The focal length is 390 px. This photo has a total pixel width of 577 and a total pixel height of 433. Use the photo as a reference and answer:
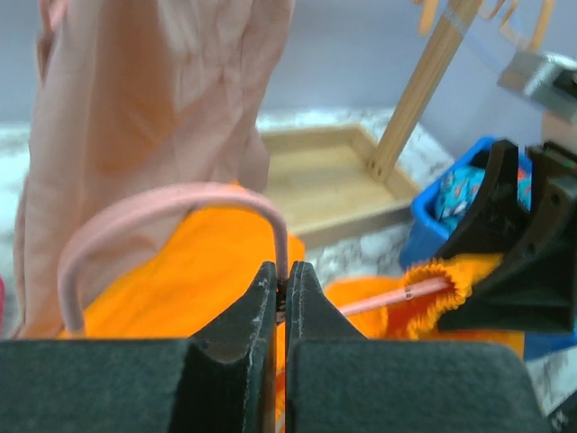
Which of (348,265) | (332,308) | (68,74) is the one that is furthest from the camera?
(348,265)

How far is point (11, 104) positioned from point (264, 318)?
695mm

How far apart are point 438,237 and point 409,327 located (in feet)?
0.940

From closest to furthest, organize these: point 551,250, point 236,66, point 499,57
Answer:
point 551,250 → point 236,66 → point 499,57

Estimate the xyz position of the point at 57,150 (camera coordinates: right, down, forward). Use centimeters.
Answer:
(-15.3, -4.4, 26.6)

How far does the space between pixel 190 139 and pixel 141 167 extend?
2.54 inches

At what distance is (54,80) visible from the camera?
0.818ft

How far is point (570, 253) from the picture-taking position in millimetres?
210

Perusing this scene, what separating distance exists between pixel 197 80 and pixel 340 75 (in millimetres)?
597

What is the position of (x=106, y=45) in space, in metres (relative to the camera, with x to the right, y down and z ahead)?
(-0.118, -0.111, 0.259)

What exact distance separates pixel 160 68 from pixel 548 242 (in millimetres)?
283

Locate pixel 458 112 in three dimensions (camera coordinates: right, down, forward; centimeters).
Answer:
(42.1, -25.7, 94.3)

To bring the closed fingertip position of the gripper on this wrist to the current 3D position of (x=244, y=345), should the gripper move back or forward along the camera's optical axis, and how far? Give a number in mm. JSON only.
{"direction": "back", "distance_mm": 76}

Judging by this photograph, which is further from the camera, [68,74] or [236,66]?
[236,66]

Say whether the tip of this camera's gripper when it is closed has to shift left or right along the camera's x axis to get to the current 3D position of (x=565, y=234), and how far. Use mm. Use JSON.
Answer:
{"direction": "right", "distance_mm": 152}

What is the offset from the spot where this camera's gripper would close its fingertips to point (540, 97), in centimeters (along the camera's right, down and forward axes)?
(13.8, -8.6, 5.7)

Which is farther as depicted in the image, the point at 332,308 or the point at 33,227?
the point at 33,227

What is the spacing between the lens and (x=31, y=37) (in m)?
0.559

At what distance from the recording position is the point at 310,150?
0.786 m

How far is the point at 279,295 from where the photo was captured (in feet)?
0.380

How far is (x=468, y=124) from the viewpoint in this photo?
0.927 m

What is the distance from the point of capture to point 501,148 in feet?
0.861

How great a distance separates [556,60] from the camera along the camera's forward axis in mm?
198

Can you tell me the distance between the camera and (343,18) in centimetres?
76.9

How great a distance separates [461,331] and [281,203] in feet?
1.418

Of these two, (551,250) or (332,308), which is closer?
(332,308)

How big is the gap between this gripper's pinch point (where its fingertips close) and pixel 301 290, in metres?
0.040
